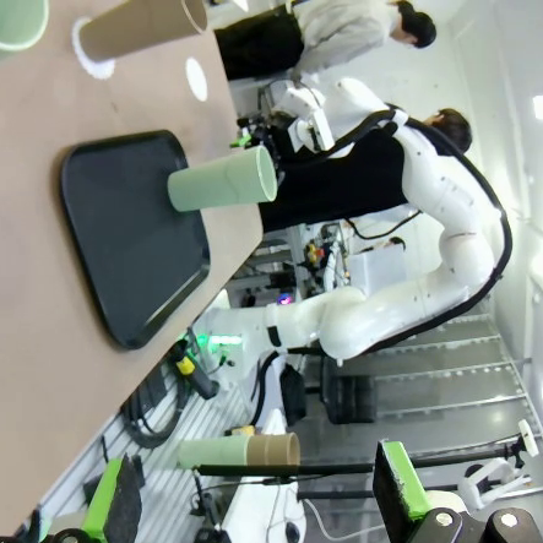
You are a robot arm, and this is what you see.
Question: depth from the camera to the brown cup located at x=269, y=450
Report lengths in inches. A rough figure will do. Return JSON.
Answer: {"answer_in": 33}

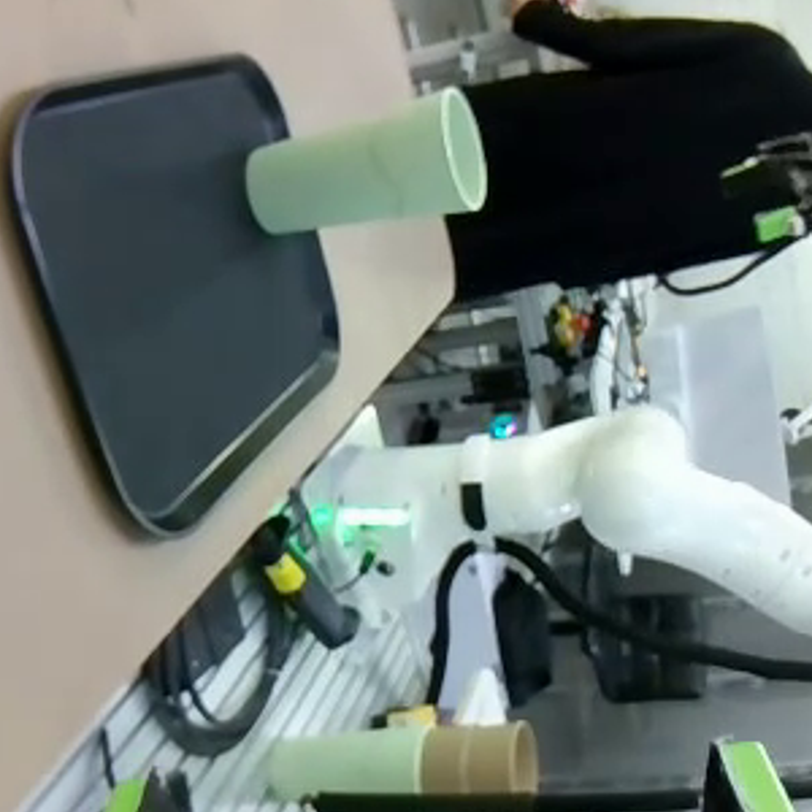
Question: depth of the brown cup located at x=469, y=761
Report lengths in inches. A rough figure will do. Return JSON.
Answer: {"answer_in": 33}

